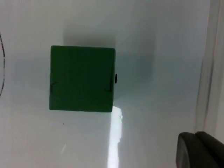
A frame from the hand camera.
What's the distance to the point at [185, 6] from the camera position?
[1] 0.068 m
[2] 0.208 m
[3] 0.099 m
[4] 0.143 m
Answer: [2] 0.208 m
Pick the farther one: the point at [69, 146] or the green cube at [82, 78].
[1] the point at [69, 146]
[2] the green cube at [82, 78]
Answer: [1] the point at [69, 146]
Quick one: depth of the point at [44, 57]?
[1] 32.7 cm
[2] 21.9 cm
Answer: [2] 21.9 cm
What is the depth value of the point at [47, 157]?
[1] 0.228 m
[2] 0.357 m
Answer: [1] 0.228 m
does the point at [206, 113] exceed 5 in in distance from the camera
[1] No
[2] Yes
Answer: [2] Yes
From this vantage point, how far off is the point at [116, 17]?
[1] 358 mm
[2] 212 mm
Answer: [2] 212 mm
